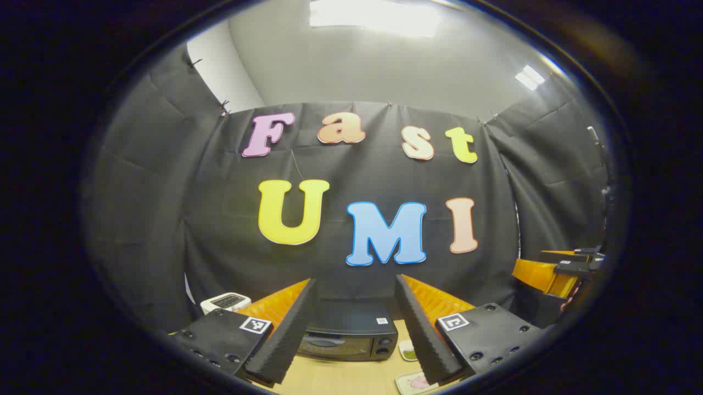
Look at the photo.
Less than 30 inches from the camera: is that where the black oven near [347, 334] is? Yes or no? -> yes
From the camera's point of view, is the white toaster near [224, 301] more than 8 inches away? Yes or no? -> yes
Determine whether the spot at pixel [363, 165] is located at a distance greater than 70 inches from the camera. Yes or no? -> no
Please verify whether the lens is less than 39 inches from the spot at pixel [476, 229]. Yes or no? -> yes
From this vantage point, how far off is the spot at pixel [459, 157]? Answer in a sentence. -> The camera is separated from the spot at pixel [459, 157] by 33.3 inches.
